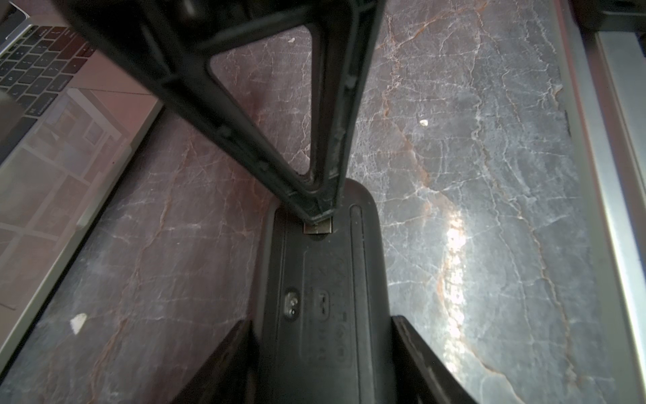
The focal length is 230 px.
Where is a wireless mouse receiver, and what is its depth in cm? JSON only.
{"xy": [316, 228], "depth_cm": 9.3}
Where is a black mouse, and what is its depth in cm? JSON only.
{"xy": [325, 279], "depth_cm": 8.5}
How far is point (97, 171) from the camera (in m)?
0.145
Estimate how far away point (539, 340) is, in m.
0.092
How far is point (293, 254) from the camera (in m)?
0.090
